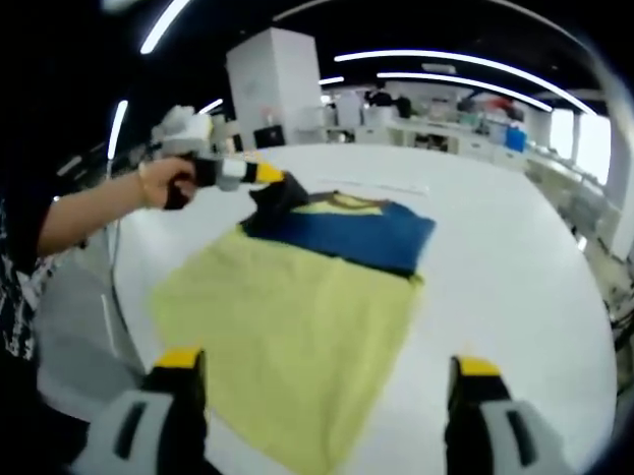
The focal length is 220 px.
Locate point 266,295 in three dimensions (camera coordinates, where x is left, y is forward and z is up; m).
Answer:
(0.063, 0.250, -0.070)

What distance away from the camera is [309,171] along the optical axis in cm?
69.1

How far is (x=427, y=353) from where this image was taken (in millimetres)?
156

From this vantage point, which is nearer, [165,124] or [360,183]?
[165,124]

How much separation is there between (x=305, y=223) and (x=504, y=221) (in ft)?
1.351

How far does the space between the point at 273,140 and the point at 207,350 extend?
278.6 cm

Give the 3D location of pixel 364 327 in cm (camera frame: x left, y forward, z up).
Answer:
(-4.7, 19.2, -8.7)

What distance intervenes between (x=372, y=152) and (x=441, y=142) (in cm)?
430.2

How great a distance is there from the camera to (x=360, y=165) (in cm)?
68.5

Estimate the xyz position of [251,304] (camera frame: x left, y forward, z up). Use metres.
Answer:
(0.079, 0.240, -0.080)

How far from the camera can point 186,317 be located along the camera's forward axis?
23.0 centimetres

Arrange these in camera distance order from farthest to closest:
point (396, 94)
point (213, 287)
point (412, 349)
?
point (396, 94) → point (213, 287) → point (412, 349)

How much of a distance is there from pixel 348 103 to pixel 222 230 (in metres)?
2.370

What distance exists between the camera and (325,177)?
61.0 centimetres

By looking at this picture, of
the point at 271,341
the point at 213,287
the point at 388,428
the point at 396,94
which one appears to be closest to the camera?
the point at 388,428

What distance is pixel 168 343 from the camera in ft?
0.644

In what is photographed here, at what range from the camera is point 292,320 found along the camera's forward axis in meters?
0.213

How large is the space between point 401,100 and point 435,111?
104.0 cm

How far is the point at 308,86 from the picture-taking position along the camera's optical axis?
8.821 feet

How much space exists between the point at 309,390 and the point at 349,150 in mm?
978

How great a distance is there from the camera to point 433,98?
4296mm

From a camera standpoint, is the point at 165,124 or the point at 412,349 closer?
the point at 412,349

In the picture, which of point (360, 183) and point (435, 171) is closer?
point (360, 183)
